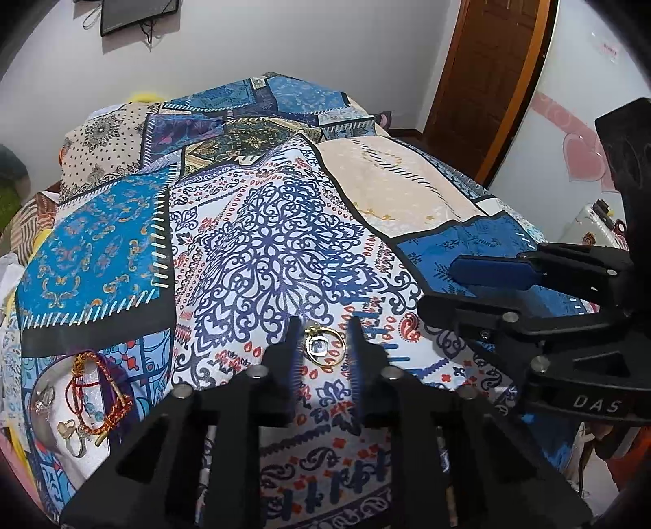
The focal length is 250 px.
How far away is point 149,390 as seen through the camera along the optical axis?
115mm

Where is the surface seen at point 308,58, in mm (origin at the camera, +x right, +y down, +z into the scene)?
(-105, -1181, 1093)

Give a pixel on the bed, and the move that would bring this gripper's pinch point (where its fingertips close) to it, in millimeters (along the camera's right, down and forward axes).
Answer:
(285,228), offset (-25, -56, 24)

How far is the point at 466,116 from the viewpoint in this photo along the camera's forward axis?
4.628 ft

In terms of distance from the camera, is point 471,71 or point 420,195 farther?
point 471,71

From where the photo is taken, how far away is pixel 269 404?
0.223 feet

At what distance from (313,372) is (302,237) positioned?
0.081m

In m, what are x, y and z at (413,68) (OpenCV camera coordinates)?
(0.666, -1.477, 1.399)

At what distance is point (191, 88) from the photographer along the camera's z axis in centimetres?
92.2

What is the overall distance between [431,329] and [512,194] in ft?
3.856

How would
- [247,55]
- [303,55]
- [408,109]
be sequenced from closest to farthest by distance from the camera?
[247,55] → [303,55] → [408,109]

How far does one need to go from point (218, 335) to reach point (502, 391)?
140 millimetres

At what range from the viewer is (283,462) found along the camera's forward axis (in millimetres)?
77

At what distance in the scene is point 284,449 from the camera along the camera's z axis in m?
0.082

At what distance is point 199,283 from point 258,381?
102 mm

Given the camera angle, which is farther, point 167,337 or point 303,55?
point 303,55

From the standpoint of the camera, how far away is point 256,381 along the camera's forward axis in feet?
0.242

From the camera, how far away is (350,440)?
84 millimetres
